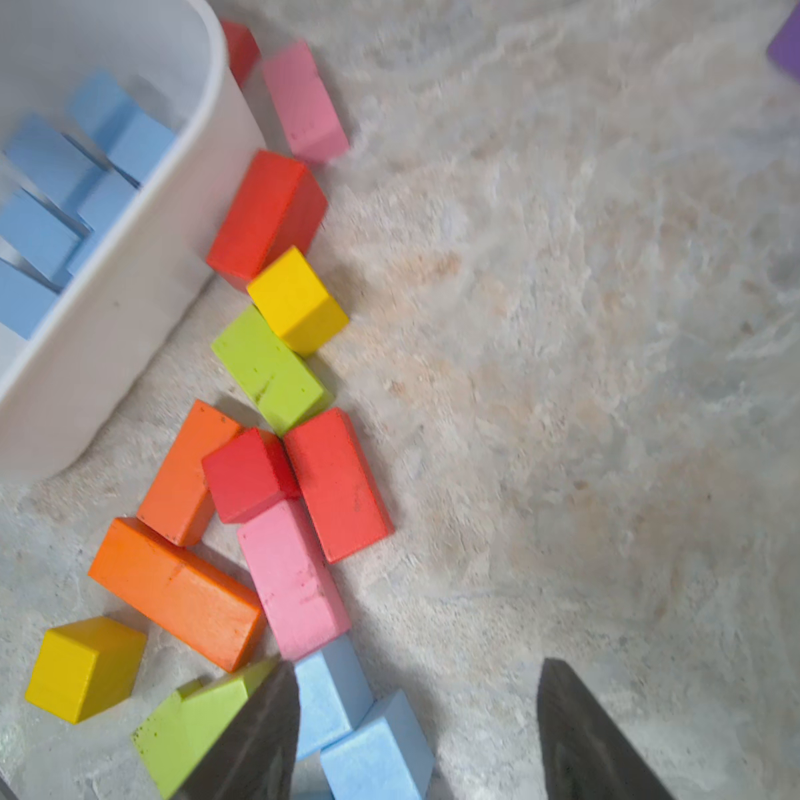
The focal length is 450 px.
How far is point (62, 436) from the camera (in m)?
0.219
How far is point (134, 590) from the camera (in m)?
0.213
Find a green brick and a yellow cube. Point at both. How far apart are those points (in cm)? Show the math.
Green brick: at (271, 373), depth ~ 21.8 cm
Yellow cube: at (93, 651), depth ~ 19.6 cm
Gap in the image plane ~ 13.5 cm
Depth gap = 21.8 - 19.6 = 2.2 cm
Distance = sqrt(gap in the image plane**2 + depth gap**2) = sqrt(13.5**2 + 2.2**2) = 13.7 cm
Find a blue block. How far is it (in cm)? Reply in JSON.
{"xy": [337, 698], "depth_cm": 17.2}
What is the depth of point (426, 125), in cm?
24.5
